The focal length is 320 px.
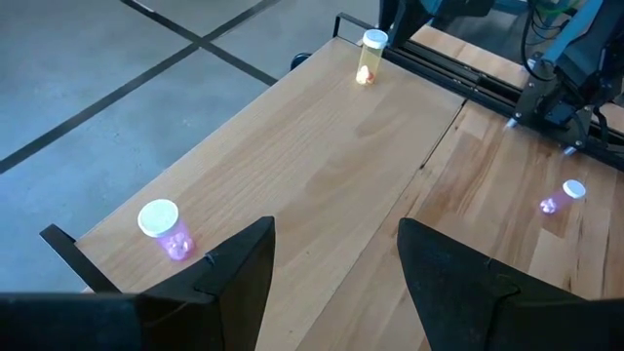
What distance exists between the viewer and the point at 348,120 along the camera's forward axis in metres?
0.359

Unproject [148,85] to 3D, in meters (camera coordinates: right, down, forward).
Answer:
(-0.909, -0.510, 1.723)

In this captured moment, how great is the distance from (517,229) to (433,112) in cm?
24.0

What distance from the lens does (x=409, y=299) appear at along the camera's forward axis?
0.400 m

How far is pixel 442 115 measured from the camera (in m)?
0.374

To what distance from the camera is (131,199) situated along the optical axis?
28.6cm

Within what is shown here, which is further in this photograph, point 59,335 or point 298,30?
point 298,30

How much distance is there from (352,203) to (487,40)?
2.191 metres

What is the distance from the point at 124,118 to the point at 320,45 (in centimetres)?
123.3

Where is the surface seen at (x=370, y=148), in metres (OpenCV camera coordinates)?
(0.061, -0.032, 0.339)

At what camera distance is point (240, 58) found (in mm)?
1915

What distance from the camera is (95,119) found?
1.563 metres

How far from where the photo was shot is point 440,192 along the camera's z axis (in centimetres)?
49.2

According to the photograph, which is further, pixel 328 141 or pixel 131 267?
pixel 328 141

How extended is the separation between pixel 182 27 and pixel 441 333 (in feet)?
7.800

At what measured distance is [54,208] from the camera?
129.7 cm

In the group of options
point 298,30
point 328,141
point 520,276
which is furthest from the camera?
point 298,30

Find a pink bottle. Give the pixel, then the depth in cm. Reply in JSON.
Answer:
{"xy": [167, 229], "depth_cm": 21.1}
